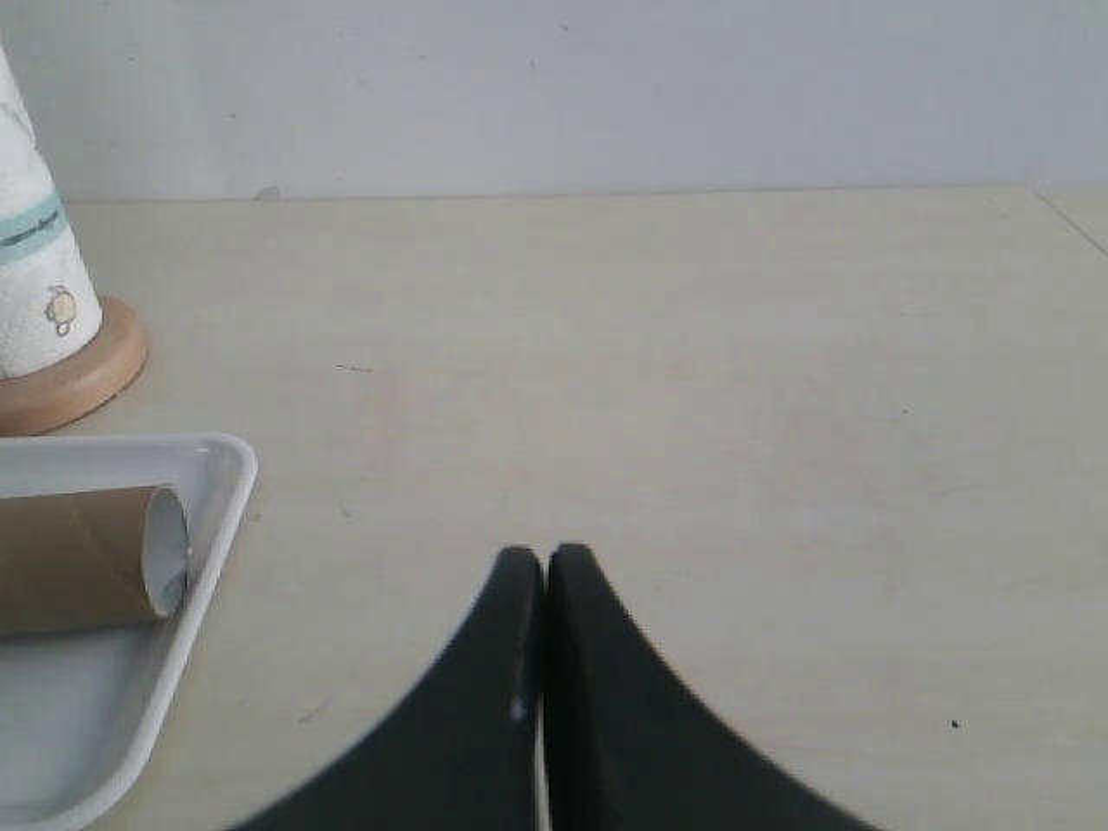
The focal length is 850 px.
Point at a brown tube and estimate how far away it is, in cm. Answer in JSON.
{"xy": [97, 558], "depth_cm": 30.7}
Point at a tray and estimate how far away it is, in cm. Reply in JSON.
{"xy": [87, 696], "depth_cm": 31.1}
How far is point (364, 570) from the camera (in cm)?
35.8
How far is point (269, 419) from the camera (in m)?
0.445
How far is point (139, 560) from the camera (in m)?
0.309
